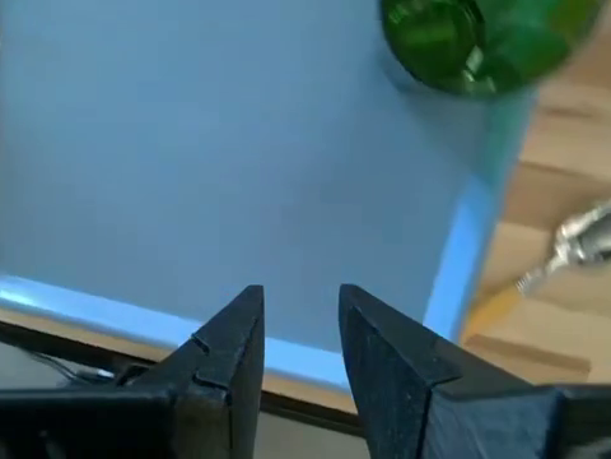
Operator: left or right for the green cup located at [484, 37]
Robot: right
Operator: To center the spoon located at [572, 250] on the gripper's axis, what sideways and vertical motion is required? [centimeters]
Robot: right by 20.8, down by 6.1
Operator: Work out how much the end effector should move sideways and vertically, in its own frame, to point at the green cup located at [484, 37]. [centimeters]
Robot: right by 8.5, up by 7.2
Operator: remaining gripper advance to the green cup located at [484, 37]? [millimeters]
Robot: 103
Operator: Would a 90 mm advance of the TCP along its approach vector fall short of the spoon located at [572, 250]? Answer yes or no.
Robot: yes
